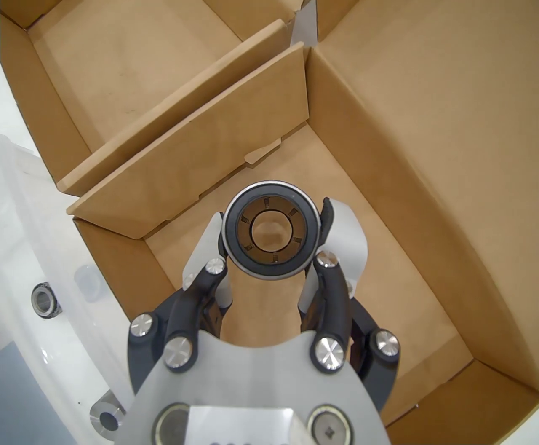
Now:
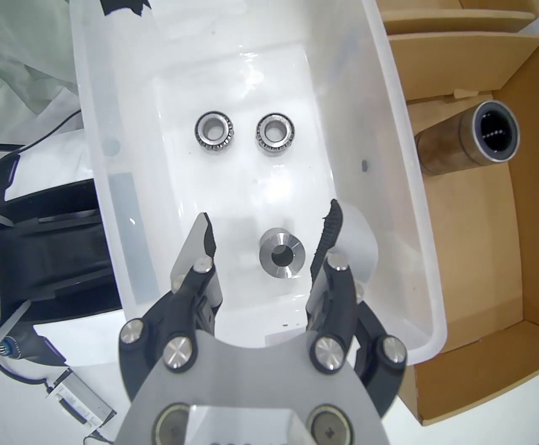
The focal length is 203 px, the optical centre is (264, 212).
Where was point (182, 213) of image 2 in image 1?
[59, 372]
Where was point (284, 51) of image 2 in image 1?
hidden
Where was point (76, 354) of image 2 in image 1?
out of view
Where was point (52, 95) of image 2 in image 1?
out of view
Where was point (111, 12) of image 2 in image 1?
out of view
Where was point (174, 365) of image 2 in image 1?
on the gripper
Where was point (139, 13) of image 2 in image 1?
out of view
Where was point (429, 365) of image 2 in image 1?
out of view
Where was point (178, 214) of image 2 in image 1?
[57, 375]
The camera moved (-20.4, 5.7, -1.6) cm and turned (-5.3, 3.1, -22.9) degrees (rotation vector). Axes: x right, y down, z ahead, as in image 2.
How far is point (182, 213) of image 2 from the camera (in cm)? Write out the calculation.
Same point in image 1: (59, 372)
Lens distortion: too large to triangulate
Depth by eye ≈ 21.2 cm
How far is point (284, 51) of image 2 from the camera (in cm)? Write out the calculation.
Same point in image 1: hidden, so can't triangulate
Depth by eye ≈ 21.0 cm
